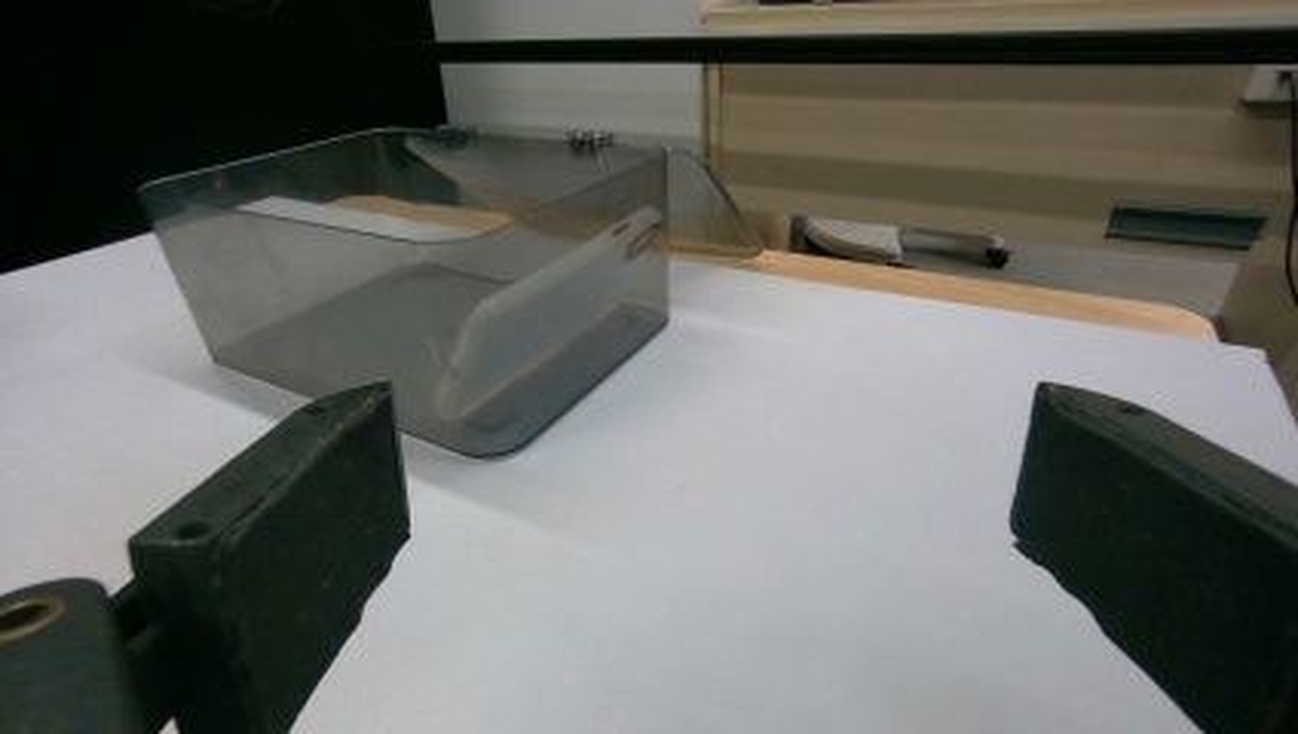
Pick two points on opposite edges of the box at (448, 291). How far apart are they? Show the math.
True size ≈ 25.3 cm
Edge pixels: (178, 281), (665, 299)
Apparent size = √((665 − 178)² + (299 − 281)²) = 487 px
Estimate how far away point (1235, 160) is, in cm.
107.5
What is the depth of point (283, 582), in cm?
6.6
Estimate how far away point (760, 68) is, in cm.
137.5
